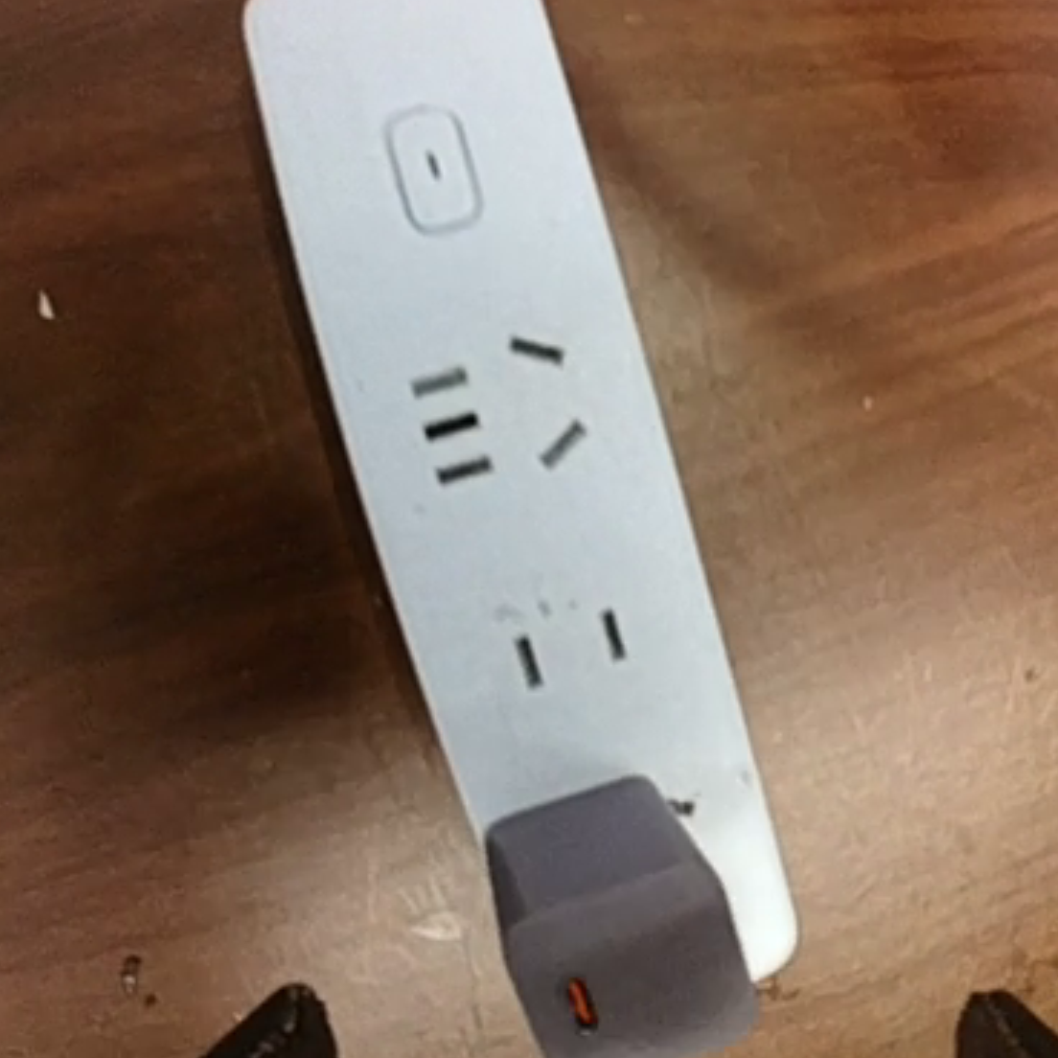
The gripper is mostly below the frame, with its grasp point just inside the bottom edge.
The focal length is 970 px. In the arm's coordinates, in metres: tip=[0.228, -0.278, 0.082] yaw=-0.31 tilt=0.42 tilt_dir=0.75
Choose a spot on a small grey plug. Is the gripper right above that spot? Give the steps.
Small grey plug: pixel (619, 935)
Going straight down, the gripper lands at: (619, 983)
Error right in the image ≈ 0.000 m
Error up in the image ≈ 0.006 m
Image right, in the arm's axes = (cos(yaw), sin(yaw)) = (cos(-0.31), sin(-0.31)) = (0.952, -0.305)
Image up, in the arm's axes = (-sin(yaw), cos(yaw)) = (0.305, 0.952)
Move = error right · image right + error up · image up = 0.000 · (0.952, -0.305) + 0.006 · (0.305, 0.952) = (0.002, 0.006) m
New position = tip + move = (0.228, -0.278) + (0.002, 0.006) = (0.230, -0.272) m
Length of the move = √(0.002² + 0.006²) = 0.006 m
Lined up (within 0.02 m)? 0.006 < 0.02, so yes
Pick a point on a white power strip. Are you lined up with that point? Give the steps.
White power strip: pixel (467, 294)
Going straight down, the gripper lands at: (619, 983)
Error right in the image ≈ -0.016 m
Error up in the image ≈ 0.085 m
Image right, in the arm's axes = (cos(yaw), sin(yaw)) = (cos(-0.31), sin(-0.31)) = (0.952, -0.305)
Image up, in the arm's axes = (-sin(yaw), cos(yaw)) = (0.305, 0.952)
Move = error right · image right + error up · image up = -0.016 · (0.952, -0.305) + 0.085 · (0.305, 0.952) = (0.011, 0.086) m
New position = tip + move = (0.228, -0.278) + (0.011, 0.086) = (0.239, -0.192) m
Length of the move = √(0.011² + 0.086²) = 0.087 m
Lined up (within 0.02 m)? 0.087 ≥ 0.02, so no
